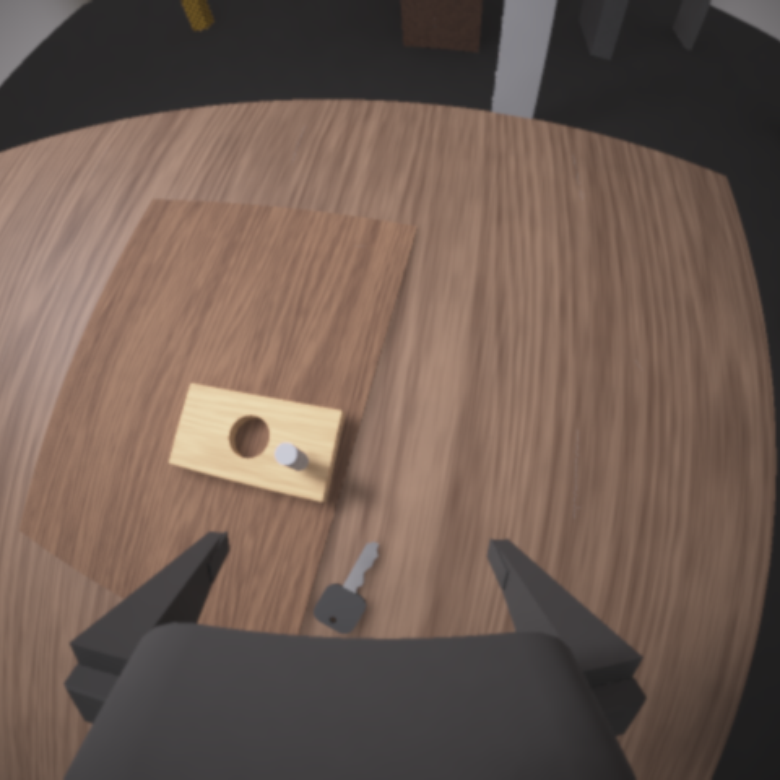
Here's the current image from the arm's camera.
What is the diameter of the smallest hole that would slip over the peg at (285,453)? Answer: 1.1 centimetres
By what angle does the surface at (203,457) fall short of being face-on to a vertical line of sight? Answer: 0°
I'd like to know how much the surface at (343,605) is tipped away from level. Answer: 0°
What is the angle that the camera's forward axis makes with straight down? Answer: 17°
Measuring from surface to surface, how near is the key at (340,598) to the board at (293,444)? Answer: 3.1 centimetres
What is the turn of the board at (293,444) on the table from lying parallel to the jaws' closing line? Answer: 10°
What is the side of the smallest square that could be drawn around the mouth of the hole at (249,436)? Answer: 2.5 centimetres
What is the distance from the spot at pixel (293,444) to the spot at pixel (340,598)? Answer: 8.6 centimetres
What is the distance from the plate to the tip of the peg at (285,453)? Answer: 2.5 centimetres
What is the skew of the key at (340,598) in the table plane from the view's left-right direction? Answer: 62°
